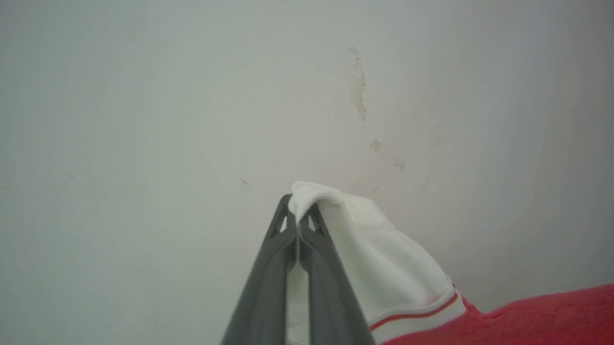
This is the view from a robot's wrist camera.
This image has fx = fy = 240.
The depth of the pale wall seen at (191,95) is 9.7 in.
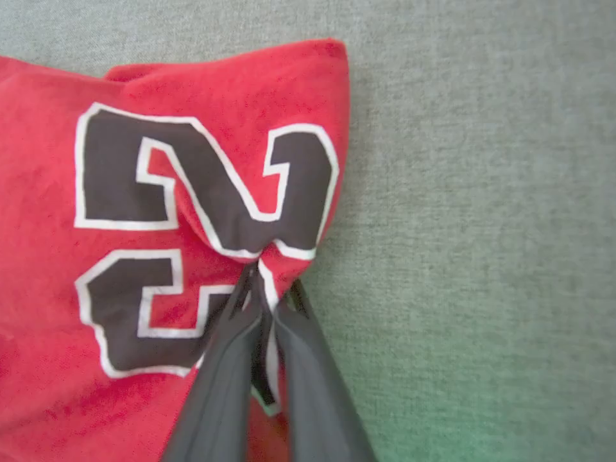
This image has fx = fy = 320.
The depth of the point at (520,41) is 4.1 in.
